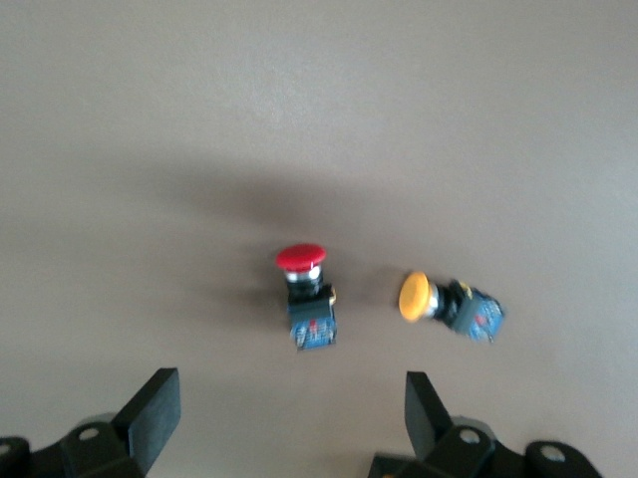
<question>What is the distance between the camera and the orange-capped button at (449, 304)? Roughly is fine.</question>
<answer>307 mm.</answer>
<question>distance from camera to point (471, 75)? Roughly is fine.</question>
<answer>291 mm.</answer>
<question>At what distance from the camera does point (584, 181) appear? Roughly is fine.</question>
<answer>318 mm.</answer>
